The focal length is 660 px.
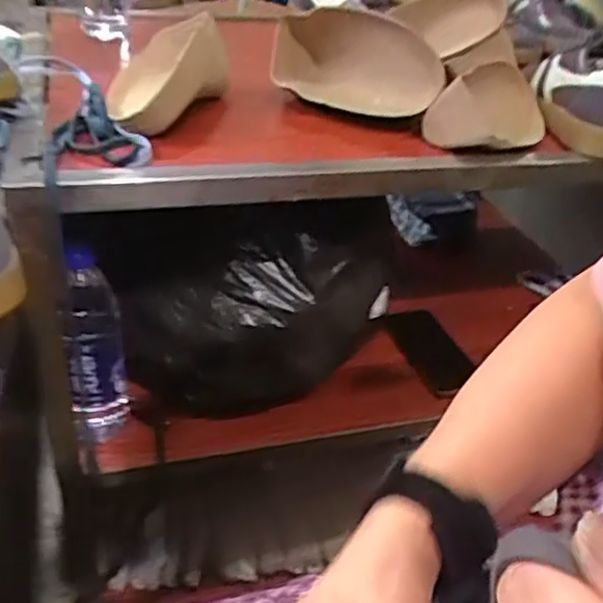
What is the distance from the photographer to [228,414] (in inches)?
30.02

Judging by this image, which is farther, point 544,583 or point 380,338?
point 380,338

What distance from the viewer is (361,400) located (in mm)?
788

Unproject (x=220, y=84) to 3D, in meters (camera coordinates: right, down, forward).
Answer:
(-0.081, -0.216, 0.660)

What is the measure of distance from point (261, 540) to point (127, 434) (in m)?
0.341

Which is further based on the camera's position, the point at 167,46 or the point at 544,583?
the point at 167,46

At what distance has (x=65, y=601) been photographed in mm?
1010

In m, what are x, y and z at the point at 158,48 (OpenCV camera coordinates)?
(-0.145, -0.256, 0.669)

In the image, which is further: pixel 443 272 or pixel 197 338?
pixel 443 272

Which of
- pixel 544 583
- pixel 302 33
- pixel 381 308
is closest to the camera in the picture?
pixel 544 583

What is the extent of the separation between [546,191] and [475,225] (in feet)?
0.460

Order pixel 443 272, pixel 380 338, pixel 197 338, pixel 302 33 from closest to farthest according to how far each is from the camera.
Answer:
pixel 302 33 < pixel 197 338 < pixel 380 338 < pixel 443 272

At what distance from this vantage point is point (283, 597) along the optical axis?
0.433 m

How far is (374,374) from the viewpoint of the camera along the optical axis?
0.810 metres

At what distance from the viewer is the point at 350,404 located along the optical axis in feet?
2.574

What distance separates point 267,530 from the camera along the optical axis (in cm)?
97.2

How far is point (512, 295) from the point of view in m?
1.019

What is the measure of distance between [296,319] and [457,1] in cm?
39.5

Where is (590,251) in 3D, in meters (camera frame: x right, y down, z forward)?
(0.526, -0.091, 1.198)

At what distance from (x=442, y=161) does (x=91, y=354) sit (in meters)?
0.382

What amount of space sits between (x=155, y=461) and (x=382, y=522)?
0.484m

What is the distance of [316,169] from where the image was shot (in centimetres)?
55.9

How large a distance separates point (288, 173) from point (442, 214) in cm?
62.0
